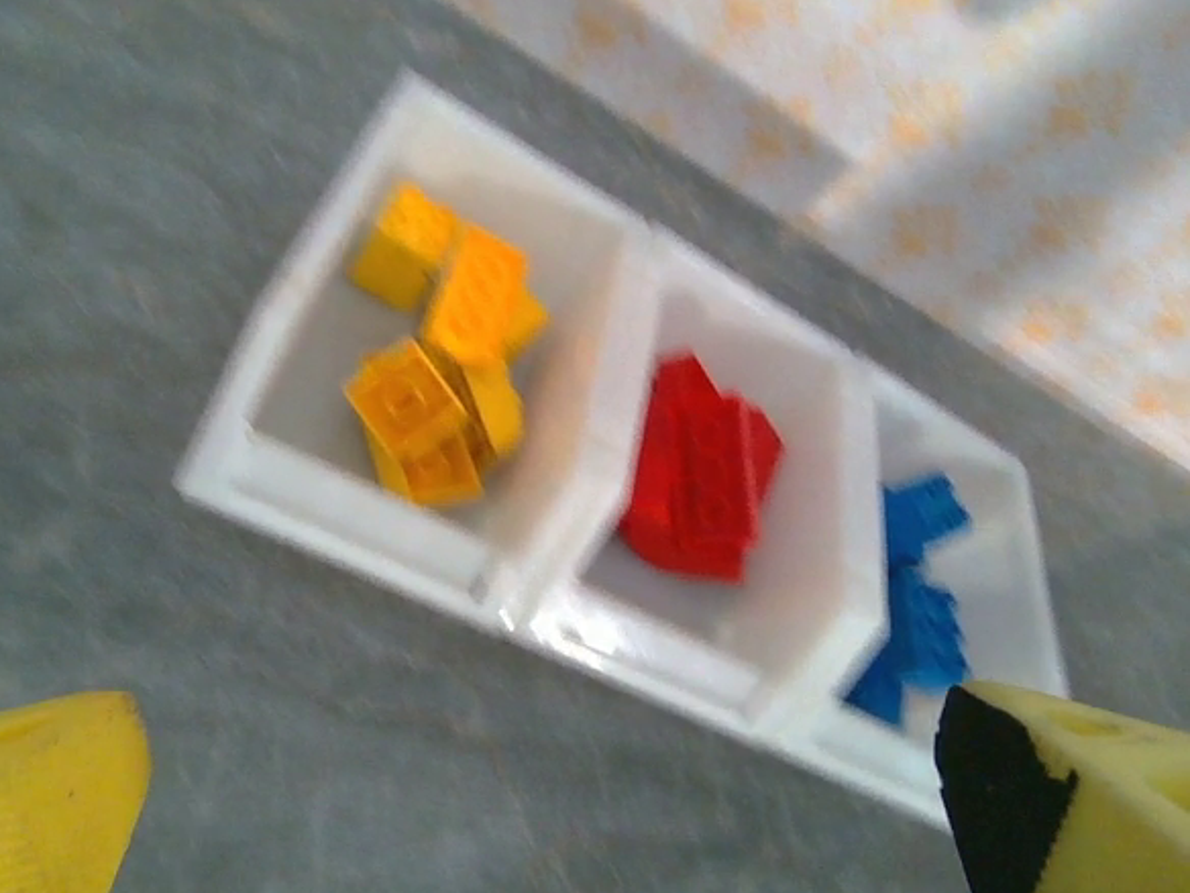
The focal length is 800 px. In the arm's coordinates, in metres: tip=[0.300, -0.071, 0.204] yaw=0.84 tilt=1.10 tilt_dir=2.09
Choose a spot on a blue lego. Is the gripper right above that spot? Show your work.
Blue lego: pixel (926, 512)
Where the gripper would land: (206, 847)
Error right in the picture ≈ 0.275 m
Error up in the picture ≈ 0.141 m
Picture right, in the arm's axes = (cos(yaw), sin(yaw)) = (cos(0.84), sin(0.84)) = (0.667, 0.745)
Picture up, in the arm's axes = (-sin(yaw), cos(yaw)) = (-0.745, 0.667)
Move = error right × picture right + error up × picture up = 0.275 × (0.667, 0.745) + 0.141 × (-0.745, 0.667) = (0.078, 0.299) m
Target = tip + move = (0.300, -0.071) + (0.078, 0.299) = (0.378, 0.228) m
Distance to move = √(0.078² + 0.299²) = 0.309 m
Lined up (within 0.02 m)? 0.309 ≥ 0.02, so no
